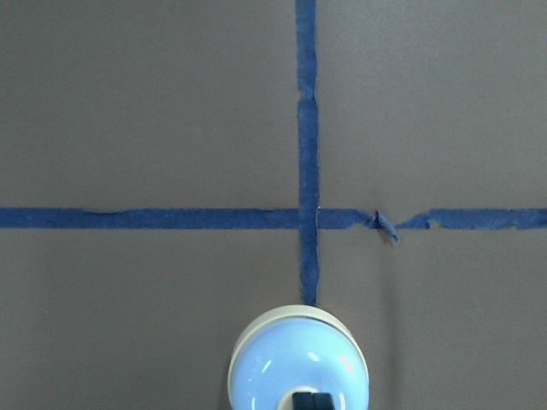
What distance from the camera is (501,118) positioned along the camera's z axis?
19.2 cm

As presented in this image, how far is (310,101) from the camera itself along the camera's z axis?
190mm

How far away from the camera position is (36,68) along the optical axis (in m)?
0.188

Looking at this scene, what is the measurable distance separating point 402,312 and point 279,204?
0.257 feet

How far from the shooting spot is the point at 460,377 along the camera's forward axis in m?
0.190

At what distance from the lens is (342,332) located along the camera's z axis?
17.4cm

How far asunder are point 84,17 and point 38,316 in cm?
14.4

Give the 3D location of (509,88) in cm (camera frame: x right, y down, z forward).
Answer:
(11.4, -5.6, 19.2)

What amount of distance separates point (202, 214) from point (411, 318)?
0.112m

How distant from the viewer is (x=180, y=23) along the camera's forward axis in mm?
189

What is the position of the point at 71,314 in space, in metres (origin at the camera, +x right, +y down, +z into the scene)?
(-0.096, 0.053, 0.186)

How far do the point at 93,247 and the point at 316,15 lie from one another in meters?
0.154

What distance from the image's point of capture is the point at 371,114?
19.0cm

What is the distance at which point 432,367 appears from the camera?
7.46 inches

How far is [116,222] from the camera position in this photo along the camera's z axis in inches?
7.38

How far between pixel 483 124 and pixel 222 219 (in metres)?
0.134

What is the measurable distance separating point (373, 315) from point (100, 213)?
0.456 feet

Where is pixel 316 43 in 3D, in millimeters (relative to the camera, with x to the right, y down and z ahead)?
(20, -77, 190)
